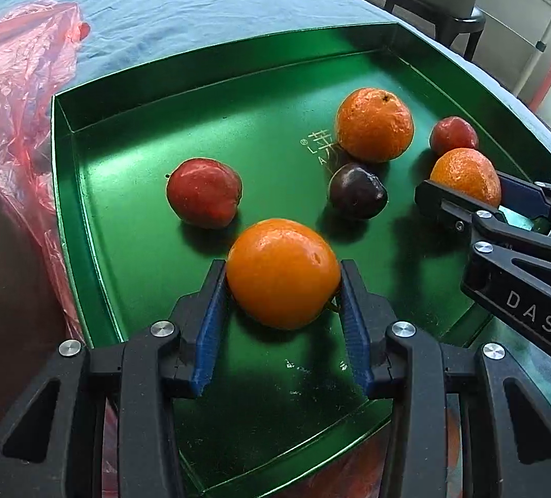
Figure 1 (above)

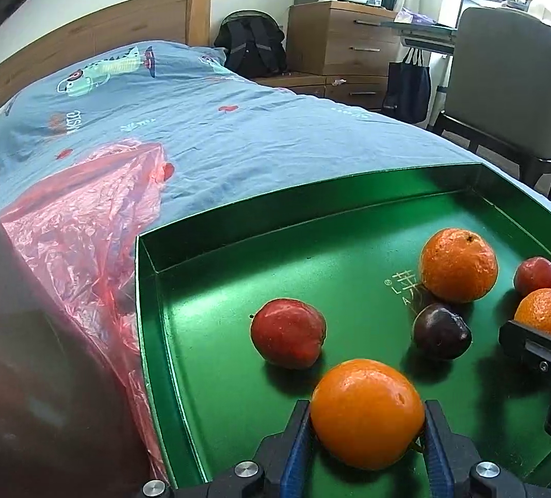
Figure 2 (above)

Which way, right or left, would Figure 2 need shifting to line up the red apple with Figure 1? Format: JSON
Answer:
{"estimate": "left"}
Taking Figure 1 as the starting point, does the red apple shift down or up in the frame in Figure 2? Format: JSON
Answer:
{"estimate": "down"}
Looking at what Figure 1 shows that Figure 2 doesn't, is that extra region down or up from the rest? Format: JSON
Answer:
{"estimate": "down"}
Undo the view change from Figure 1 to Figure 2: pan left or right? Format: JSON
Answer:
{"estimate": "right"}
